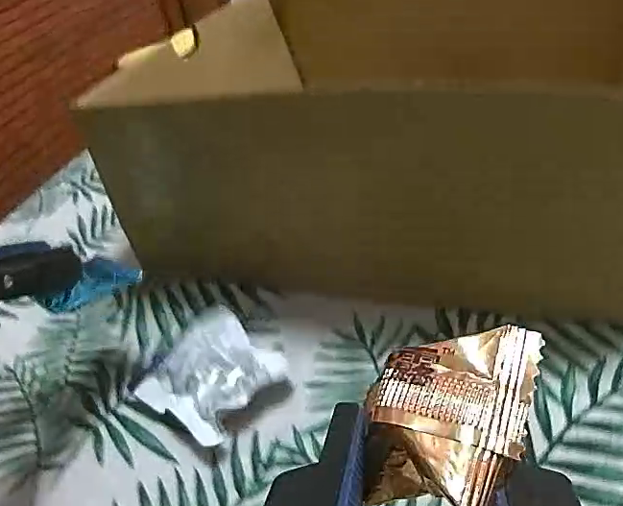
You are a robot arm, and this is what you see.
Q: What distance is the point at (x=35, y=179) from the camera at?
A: 95.4 centimeters
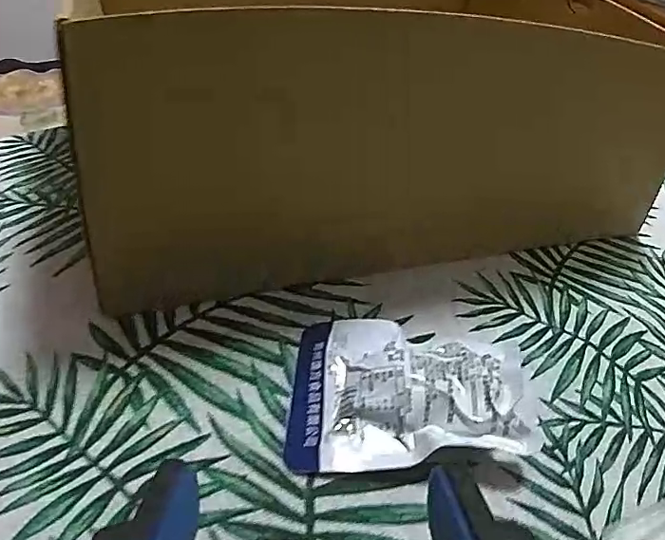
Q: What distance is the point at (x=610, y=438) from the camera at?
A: 20.8 centimeters
